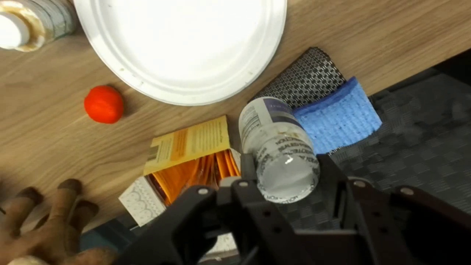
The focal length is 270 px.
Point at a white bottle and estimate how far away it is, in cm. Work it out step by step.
Location: (275, 140)
Endpoints: (255, 159), (308, 136)
Size in the image = sqrt((308 - 255)**2 + (159 - 136)**2) = 58 px
Actual size ~ 3.7 cm
Distance from the camera = focal length * actual size / size in the image = 270 * 3.7 / 58 = 17.2 cm
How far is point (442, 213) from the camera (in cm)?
10.3
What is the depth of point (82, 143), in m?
0.382
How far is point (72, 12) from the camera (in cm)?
28.7
